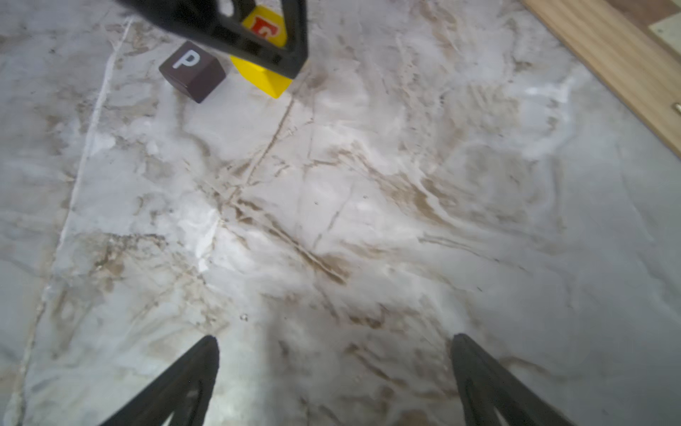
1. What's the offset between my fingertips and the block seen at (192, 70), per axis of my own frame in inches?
Left by 3.9 in / up by 3.8 in / forward by 4.8 in
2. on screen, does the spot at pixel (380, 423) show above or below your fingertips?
Below
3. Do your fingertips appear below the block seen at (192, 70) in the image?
Yes
